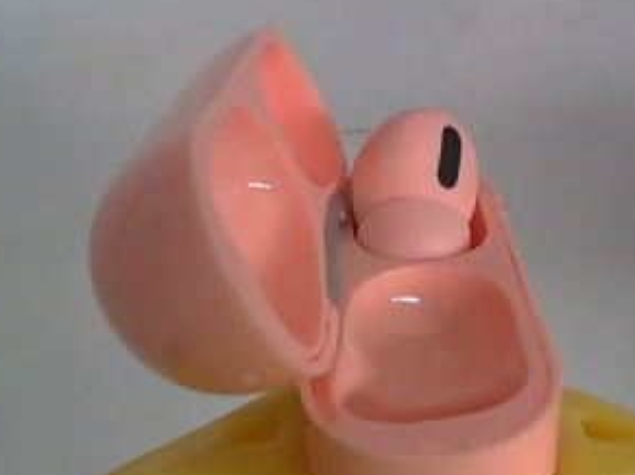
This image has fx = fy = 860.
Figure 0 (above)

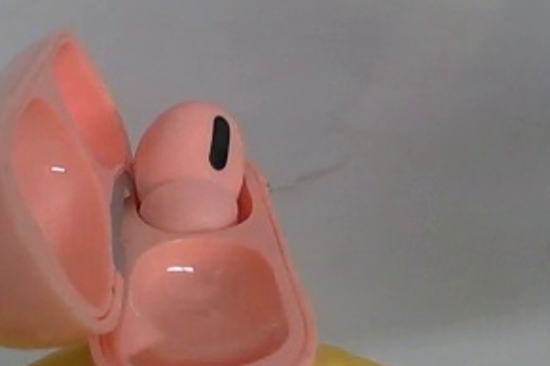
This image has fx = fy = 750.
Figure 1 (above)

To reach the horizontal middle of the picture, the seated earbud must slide right.
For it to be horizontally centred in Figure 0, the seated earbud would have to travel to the left.
